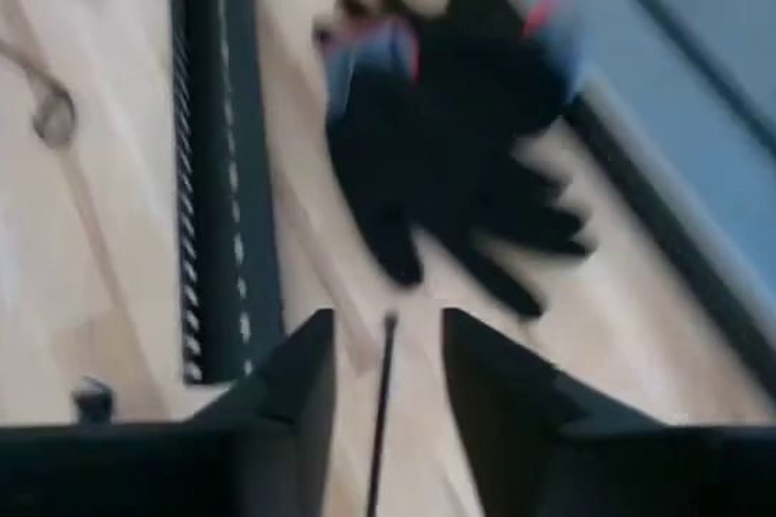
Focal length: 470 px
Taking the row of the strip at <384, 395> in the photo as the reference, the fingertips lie above it.
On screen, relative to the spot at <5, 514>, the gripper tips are higher.
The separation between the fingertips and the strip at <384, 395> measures 17.7 cm.
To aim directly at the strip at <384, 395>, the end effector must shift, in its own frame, down.
